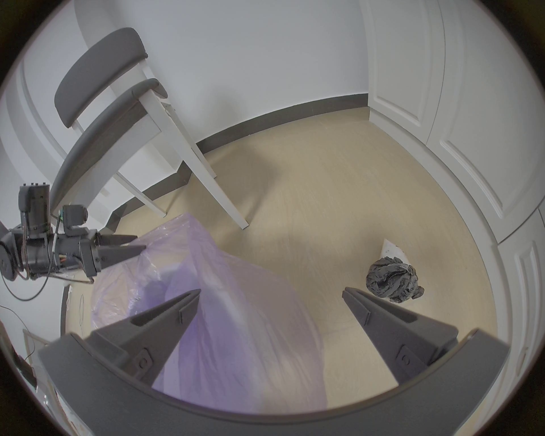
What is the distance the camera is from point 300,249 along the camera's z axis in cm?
38.1

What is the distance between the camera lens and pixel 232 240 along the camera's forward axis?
45.6 centimetres

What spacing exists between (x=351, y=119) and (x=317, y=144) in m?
0.328

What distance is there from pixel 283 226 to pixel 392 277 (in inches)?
12.15

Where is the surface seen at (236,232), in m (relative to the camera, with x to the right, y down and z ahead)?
(-0.117, 0.046, 0.469)

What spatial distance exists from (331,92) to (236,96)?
549 millimetres

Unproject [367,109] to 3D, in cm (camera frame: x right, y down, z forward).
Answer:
(61.6, -70.5, 70.9)

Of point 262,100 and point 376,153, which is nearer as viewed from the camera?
point 376,153

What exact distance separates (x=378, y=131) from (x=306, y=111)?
436mm

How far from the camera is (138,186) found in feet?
2.263

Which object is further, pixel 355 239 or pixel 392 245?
pixel 355 239

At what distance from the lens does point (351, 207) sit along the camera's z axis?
0.401 m

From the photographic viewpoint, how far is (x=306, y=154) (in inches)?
23.12

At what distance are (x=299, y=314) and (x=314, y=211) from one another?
0.282 metres

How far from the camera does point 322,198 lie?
1.463 feet

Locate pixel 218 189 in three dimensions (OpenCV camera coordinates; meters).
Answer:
(-0.127, -0.067, 0.329)

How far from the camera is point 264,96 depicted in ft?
2.211

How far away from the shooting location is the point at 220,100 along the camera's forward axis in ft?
2.136

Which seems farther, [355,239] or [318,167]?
[318,167]

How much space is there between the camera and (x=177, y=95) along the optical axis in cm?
56.5

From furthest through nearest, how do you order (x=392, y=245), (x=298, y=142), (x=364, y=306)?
(x=298, y=142) → (x=392, y=245) → (x=364, y=306)

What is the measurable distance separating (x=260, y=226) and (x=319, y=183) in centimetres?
24.8

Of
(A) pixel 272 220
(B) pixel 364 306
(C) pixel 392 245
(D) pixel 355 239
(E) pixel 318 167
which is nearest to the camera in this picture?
(B) pixel 364 306
